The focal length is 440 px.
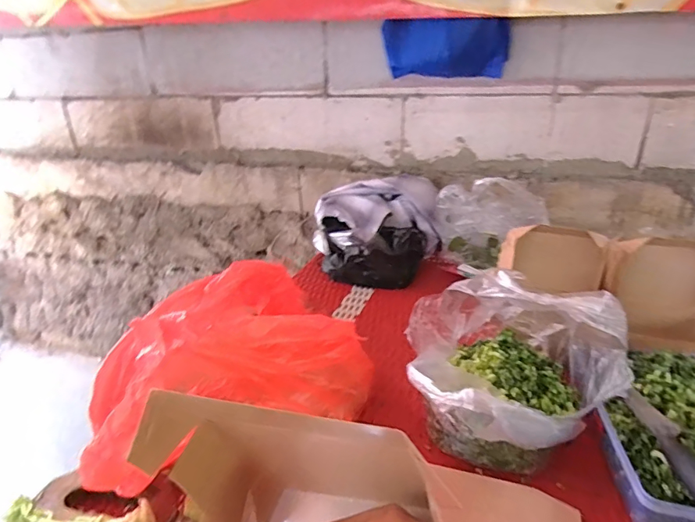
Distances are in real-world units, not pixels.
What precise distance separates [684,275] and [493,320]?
0.873 feet

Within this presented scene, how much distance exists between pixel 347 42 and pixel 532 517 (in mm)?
1214

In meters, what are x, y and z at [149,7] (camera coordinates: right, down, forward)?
(-0.567, -0.726, 1.273)

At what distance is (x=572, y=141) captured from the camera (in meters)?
1.157

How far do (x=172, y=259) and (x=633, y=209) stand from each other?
1508 millimetres

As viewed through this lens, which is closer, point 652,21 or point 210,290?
point 210,290

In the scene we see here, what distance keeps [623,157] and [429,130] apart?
1.646ft

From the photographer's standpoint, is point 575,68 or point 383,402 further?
point 575,68

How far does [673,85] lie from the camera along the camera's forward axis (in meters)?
1.037

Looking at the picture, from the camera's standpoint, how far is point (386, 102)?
1.245m

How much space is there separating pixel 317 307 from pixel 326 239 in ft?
0.759

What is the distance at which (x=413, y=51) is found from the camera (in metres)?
1.130

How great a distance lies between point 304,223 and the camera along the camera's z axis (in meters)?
1.475

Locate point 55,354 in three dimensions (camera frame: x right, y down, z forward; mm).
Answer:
(-1271, 407, 1936)

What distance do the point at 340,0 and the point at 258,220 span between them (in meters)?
0.720

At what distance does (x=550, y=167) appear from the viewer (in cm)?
118.7

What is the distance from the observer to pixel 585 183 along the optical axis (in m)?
1.175

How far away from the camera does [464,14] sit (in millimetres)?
1015

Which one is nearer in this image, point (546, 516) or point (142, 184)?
point (546, 516)

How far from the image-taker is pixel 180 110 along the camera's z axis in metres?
1.497

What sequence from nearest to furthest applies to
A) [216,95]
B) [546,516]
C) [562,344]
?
[546,516] → [562,344] → [216,95]

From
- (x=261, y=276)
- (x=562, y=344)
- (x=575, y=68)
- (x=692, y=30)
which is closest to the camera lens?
(x=562, y=344)

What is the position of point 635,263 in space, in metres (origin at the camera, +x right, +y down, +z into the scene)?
(0.410, 0.004, 0.633)
